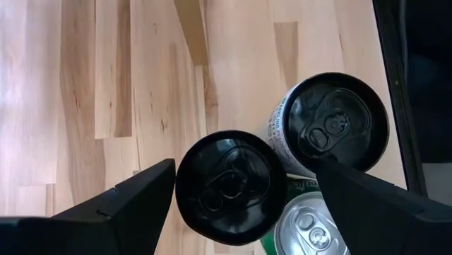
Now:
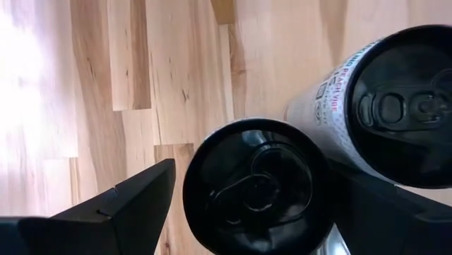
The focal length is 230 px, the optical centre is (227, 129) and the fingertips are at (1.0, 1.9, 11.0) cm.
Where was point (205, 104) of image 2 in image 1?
[182, 132]
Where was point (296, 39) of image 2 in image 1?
[260, 78]
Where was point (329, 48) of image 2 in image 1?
[286, 84]
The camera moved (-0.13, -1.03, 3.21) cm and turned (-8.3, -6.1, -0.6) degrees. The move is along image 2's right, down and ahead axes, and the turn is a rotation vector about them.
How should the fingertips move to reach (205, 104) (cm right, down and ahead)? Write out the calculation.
Match in image 1: (182, 132)
Lens distortion: small
Without the rotation = (182, 132) rotated by (8.3, 6.1, 0.6) degrees = (207, 98)
Disparity in y = 98 - 104 = -6 px, too small to triangulate
Depth: about 24.3 cm
Right of the camera = (x - centre x) * depth / focal length = (205 - 227) * 24.3 / 230 = -2.3 cm
Down from the camera = (y - centre y) * depth / focal length = (104 - 129) * 24.3 / 230 = -2.6 cm
From the fingertips = (right, down, depth) - fingertips = (-2.3, -2.6, 24.3) - (1.0, 1.9, 11.0) = (-3.3, -4.5, 13.3) cm
Would the fingertips close on that exact spot? no
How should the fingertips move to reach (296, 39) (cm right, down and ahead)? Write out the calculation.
Match in image 1: (260, 78)
Lens distortion: small
Without the rotation = (260, 78) rotated by (8.3, 6.1, 0.6) degrees = (288, 41)
Disparity in x = 288 - 296 = -8 px, too small to triangulate
Depth: about 23.4 cm
Right of the camera = (x - centre x) * depth / focal length = (296 - 227) * 23.4 / 230 = 7.0 cm
Down from the camera = (y - centre y) * depth / focal length = (39 - 129) * 23.4 / 230 = -9.2 cm
From the fingertips = (right, down, depth) - fingertips = (7.0, -9.2, 23.4) - (1.0, 1.9, 11.0) = (6.0, -11.1, 12.4) cm
Would the fingertips close on that exact spot? no
